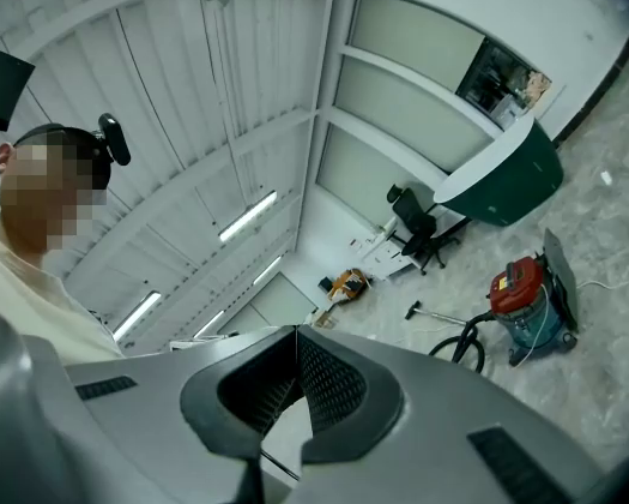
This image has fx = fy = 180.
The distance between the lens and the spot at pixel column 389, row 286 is 131.9 in.
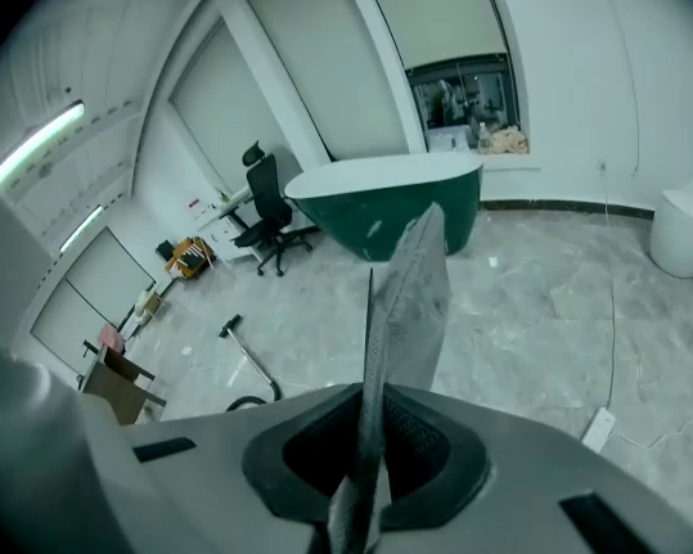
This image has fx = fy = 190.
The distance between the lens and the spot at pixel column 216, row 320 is 73.3 in.
